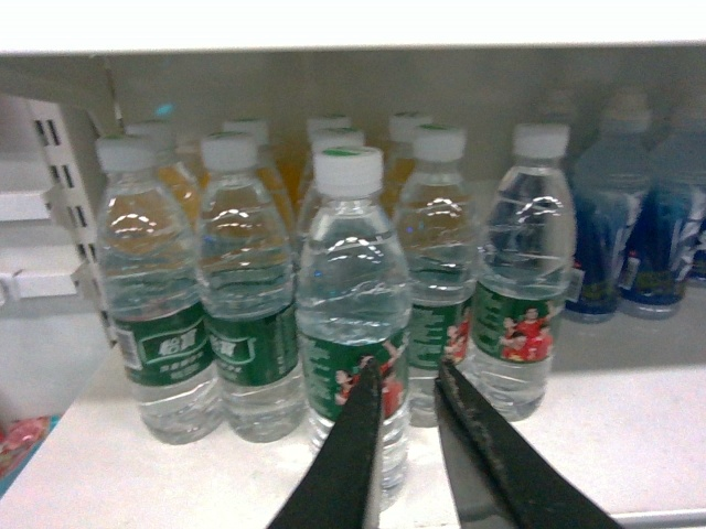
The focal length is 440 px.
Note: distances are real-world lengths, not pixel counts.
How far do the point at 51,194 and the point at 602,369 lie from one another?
1.969 ft

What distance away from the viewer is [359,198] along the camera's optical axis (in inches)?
8.10

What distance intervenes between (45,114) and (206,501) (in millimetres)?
434

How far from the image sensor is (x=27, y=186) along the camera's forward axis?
19.30 inches

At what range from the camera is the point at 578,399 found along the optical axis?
14.70 inches

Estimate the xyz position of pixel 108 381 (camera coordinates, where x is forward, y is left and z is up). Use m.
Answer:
(0.402, 0.233, -0.099)

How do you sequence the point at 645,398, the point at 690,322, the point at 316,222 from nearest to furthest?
1. the point at 316,222
2. the point at 645,398
3. the point at 690,322

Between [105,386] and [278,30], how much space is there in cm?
37.2

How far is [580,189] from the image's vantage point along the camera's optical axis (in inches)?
16.98

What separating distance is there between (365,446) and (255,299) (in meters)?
0.218

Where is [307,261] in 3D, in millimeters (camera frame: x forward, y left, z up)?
(218, 27, 6)

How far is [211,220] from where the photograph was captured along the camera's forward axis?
0.873 feet

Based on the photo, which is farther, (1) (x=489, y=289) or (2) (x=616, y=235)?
(2) (x=616, y=235)

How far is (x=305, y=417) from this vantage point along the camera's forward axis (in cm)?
35.5

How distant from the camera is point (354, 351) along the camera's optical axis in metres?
0.220

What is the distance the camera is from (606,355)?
0.428m

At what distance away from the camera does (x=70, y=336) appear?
58.5 centimetres

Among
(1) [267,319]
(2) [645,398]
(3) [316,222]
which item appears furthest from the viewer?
(2) [645,398]

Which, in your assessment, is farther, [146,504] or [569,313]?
[569,313]

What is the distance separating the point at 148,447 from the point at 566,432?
12.72 inches

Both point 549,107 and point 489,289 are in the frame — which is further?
point 549,107

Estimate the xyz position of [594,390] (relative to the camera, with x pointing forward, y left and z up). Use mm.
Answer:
(383, -202, -101)

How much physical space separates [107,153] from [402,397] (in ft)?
0.719
